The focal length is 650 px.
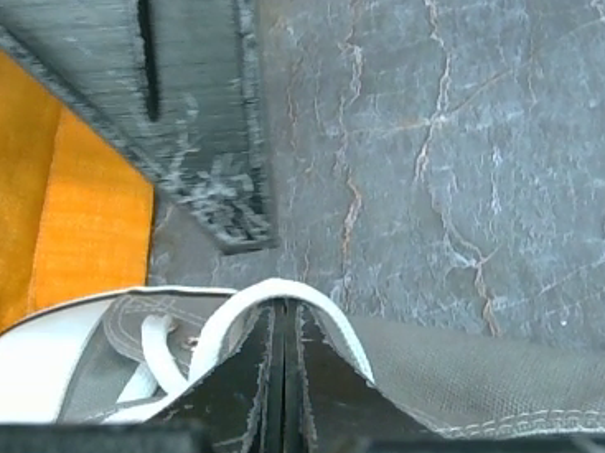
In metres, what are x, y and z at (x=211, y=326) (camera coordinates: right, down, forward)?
(-0.019, 0.021, 0.137)

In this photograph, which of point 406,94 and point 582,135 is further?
point 406,94

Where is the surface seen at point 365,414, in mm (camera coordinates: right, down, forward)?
(8, 24, 83)

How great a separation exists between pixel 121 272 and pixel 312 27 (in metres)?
0.155

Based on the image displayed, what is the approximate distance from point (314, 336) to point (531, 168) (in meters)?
0.154

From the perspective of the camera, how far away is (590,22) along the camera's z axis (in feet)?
0.879

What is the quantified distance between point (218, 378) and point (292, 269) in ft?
0.505

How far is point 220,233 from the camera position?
0.459 feet

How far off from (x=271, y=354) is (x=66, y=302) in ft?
0.499

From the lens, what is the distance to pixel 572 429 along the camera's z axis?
137mm

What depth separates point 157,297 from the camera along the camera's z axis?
0.224 meters

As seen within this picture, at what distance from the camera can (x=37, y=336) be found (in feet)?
0.717

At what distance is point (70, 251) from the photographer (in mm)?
265

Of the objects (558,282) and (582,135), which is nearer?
(558,282)

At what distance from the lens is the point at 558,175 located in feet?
0.770

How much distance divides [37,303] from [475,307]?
6.64 inches

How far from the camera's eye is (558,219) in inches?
8.87

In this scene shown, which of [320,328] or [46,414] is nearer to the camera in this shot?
[320,328]

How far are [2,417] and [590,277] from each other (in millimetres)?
195

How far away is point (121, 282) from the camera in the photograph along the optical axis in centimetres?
26.4

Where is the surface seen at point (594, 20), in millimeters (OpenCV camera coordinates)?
(121, -85, 268)

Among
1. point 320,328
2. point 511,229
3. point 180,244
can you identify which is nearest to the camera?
point 320,328

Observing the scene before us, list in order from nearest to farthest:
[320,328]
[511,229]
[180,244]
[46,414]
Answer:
[320,328]
[46,414]
[511,229]
[180,244]
